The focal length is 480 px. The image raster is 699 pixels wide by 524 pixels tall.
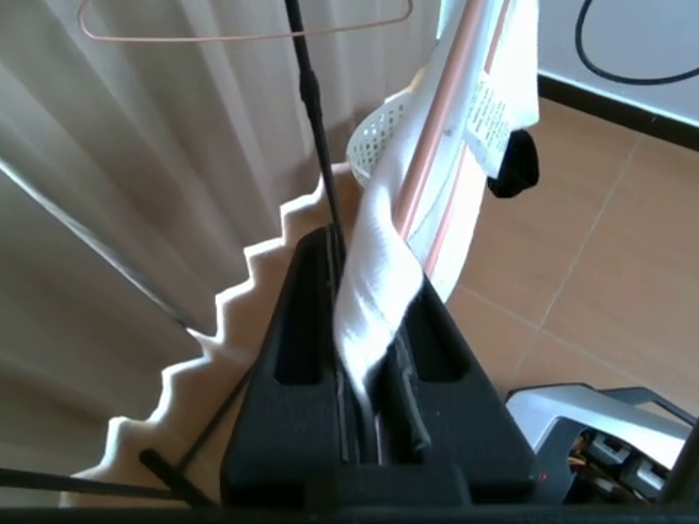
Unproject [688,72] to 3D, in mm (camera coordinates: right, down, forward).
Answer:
(976, -551, 1436)

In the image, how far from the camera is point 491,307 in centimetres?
139.2

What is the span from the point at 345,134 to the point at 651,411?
1117 mm

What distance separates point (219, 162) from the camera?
106.6cm

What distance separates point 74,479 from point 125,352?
419 mm

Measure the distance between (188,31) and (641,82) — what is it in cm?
140.2

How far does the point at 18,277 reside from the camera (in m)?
0.752

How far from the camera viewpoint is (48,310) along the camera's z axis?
2.758 feet

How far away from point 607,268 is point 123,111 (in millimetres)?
1319

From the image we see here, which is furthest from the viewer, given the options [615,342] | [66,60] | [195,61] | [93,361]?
[615,342]

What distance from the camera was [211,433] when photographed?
128.4 centimetres

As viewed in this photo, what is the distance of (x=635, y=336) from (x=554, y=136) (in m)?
0.723

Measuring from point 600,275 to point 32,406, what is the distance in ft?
4.851

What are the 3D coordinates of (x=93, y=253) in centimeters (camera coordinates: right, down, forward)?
(-48.6, -1.5, 86.0)

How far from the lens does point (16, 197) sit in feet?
2.225

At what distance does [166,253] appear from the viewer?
1.067 m

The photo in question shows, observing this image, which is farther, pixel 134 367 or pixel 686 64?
pixel 686 64

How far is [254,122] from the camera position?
3.615ft

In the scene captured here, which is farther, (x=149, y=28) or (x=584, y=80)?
(x=584, y=80)

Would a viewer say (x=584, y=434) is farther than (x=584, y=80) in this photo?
No

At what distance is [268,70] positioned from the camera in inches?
41.39

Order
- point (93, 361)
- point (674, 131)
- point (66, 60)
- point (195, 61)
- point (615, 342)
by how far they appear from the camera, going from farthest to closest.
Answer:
point (674, 131)
point (615, 342)
point (93, 361)
point (195, 61)
point (66, 60)

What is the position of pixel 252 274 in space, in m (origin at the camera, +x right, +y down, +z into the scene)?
(-0.314, 0.040, 1.500)
